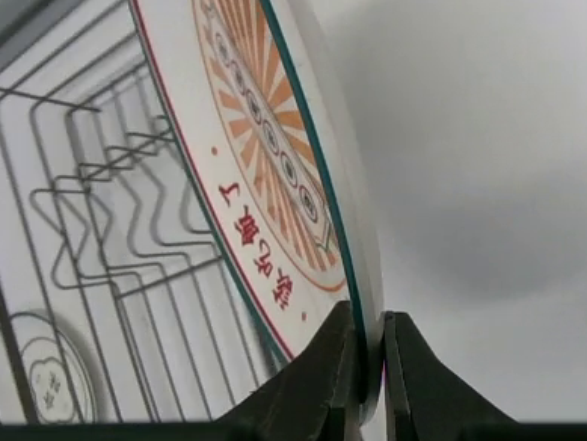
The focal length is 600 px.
**Question:** Depth reading at pixel 82,382? (in m)
**Answer:** The z-distance from the camera to pixel 82,382 is 0.624 meters.

**Question:** What distance separates pixel 423,106 from the camera? (in m)
**Answer:** Measured from the camera, pixel 423,106 is 0.376 meters away.

**Question:** For this image, is the camera closer to pixel 192,384 or not, when compared with pixel 518,144? True or false?
**Answer:** false

**Question:** What's the distance from my viewpoint to pixel 533,302? (in m)
**Answer:** Relative to the camera, pixel 533,302 sits at a depth of 0.343 meters.

**Question:** Depth reading at pixel 55,252? (in m)
**Answer:** Looking through the camera, pixel 55,252 is about 0.630 meters away.

**Question:** Is pixel 33,145 nearer than 0.3 meters to the camera or not? True or false?
**Answer:** false

